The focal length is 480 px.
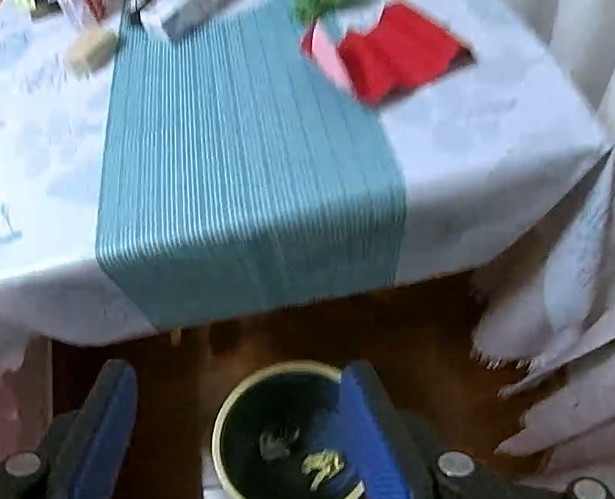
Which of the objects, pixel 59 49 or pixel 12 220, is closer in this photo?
pixel 12 220

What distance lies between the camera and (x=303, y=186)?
1.105 feet

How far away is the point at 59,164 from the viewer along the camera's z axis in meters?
0.378

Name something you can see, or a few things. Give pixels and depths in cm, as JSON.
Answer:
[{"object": "dark blue bin", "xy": [285, 442], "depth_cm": 84.9}, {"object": "red paper", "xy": [393, 51], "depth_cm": 38.8}, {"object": "table", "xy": [16, 147], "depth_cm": 40.0}]

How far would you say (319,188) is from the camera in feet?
1.097

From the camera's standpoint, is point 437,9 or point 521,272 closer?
point 437,9

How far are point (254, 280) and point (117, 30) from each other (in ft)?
1.087

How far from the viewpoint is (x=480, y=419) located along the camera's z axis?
2.738ft

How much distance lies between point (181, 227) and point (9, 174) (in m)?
0.203

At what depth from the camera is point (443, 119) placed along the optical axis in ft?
1.156

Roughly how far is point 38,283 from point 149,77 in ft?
0.718

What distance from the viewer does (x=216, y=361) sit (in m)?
0.960

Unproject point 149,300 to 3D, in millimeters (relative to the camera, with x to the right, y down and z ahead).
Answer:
(-131, 43, 383)

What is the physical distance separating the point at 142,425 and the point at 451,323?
0.665m

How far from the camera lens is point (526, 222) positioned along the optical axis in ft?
1.273

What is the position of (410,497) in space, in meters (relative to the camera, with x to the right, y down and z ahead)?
(0.019, 0.041, 0.072)

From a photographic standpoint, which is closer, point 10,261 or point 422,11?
point 10,261

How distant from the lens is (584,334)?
20.03 inches
